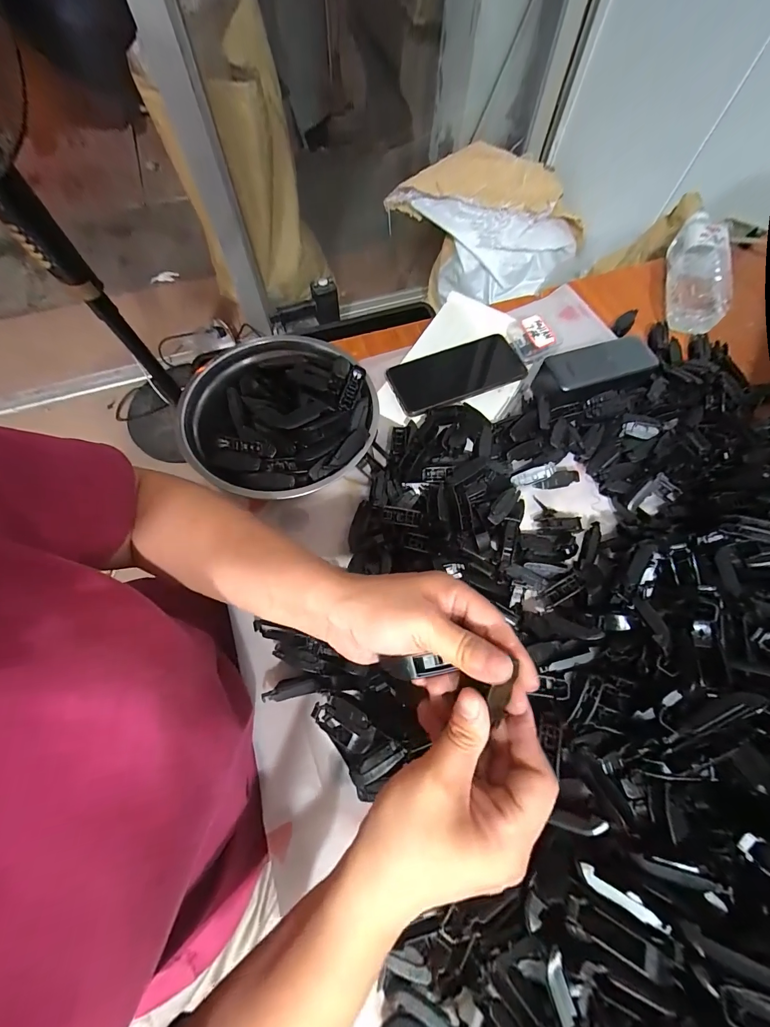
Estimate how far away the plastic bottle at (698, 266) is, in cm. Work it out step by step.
Endpoints: (699, 211), (698, 335)
True size ≈ 17.2 cm
Size in pixels = √((699 − 698)² + (335 − 211)²) = 124 px
Focal length ≈ 370 px
Distance = focal length × true size ÷ size in pixels = 370 × 17.2 ÷ 124 = 51.3 cm
